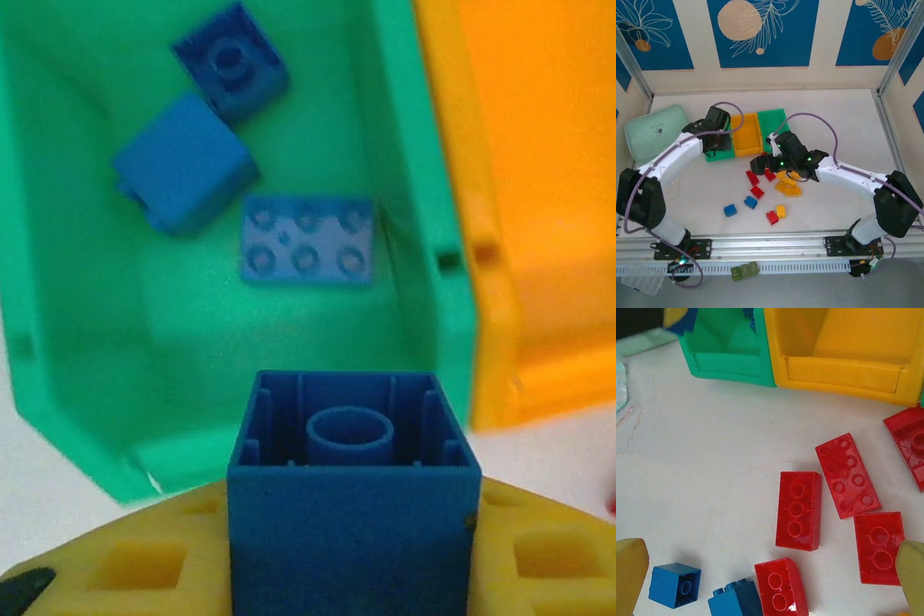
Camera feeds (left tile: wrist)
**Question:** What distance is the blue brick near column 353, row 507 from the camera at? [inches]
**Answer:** 2.6

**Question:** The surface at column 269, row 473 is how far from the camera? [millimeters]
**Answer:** 64

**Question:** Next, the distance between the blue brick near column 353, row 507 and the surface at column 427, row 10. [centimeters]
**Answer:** 12.9

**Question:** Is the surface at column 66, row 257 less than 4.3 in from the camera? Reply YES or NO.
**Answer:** NO

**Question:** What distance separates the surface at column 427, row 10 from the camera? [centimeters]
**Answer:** 14.1

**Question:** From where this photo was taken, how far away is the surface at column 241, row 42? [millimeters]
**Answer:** 203

